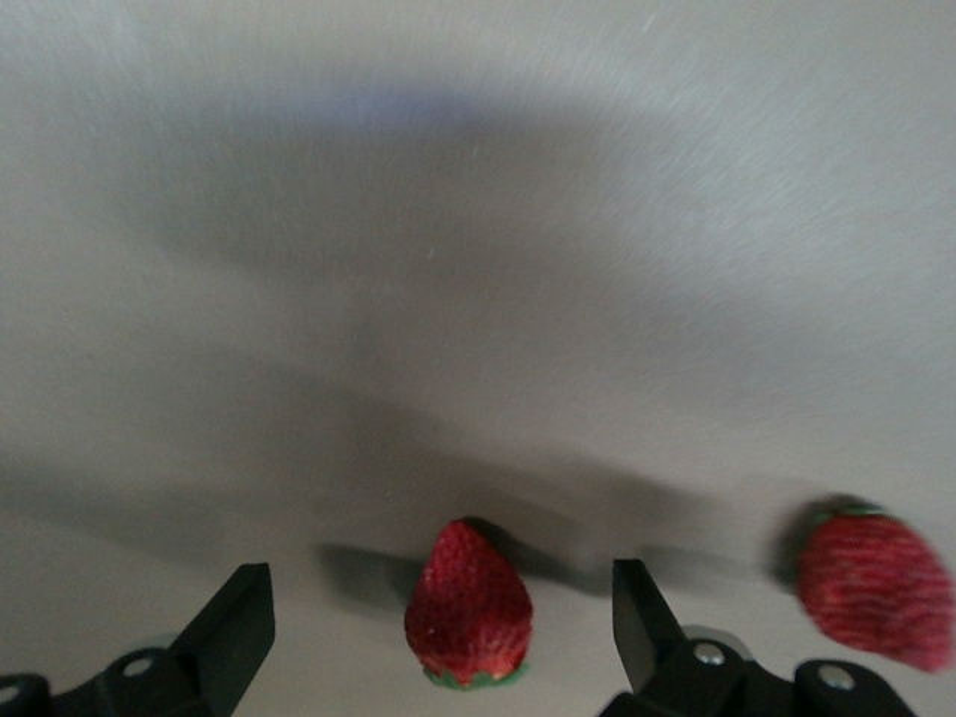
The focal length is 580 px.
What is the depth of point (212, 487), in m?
0.154
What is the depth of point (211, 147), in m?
0.127
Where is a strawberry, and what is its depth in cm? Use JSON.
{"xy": [469, 608], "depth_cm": 13.7}
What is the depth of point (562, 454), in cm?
14.6
